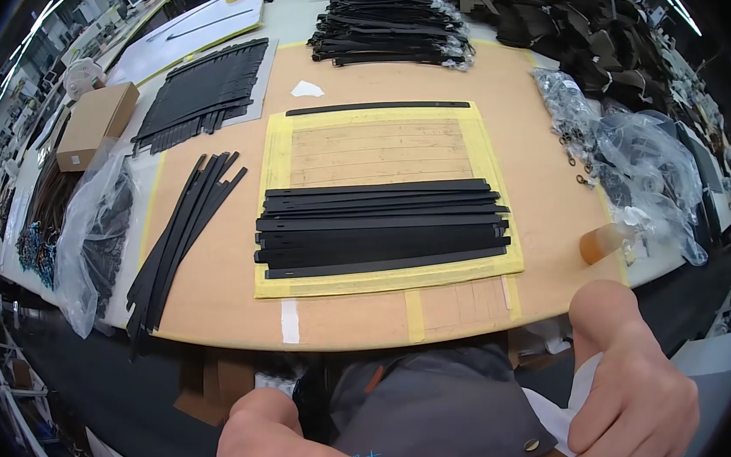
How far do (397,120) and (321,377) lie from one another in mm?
638

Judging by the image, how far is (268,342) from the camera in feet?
1.263

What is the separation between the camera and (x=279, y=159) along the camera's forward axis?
1.592ft

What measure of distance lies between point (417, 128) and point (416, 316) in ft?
1.182

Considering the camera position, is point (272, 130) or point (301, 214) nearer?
point (301, 214)

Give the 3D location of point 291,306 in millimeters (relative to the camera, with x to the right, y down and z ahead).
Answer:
(-118, 125, 402)

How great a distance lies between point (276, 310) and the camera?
40.2 cm

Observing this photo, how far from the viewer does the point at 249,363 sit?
75.2cm

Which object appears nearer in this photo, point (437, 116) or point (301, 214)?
point (301, 214)

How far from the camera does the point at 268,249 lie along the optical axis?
1.364 ft

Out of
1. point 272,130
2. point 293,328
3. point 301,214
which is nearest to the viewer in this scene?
point 293,328

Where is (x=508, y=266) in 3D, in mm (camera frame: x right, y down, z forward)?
(249, 66, 413)

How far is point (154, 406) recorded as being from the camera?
1.978 feet

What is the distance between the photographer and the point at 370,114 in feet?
1.716

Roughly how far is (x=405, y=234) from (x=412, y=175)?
0.121m

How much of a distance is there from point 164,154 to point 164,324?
0.418 meters

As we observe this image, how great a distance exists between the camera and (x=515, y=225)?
1.439 feet

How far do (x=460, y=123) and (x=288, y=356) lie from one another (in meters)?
0.819

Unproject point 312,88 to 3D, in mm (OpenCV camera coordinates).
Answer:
(-123, -328, 556)

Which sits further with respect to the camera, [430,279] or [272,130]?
[272,130]

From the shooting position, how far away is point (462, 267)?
414 millimetres

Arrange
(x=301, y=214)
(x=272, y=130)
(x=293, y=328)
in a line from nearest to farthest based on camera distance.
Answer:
(x=293, y=328) → (x=301, y=214) → (x=272, y=130)

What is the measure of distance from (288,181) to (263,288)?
0.199 metres
